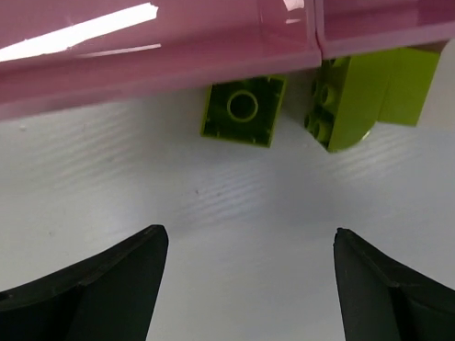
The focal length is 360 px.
> Suppose the wide pink bin near column 56, row 40 gets nudged to the right in the picture; would it end up more centred? Format: JSON
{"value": "yes"}
> If you had to point to where the wide pink bin near column 56, row 40 isn't, would you point right or left of centre? Format: JSON
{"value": "right"}
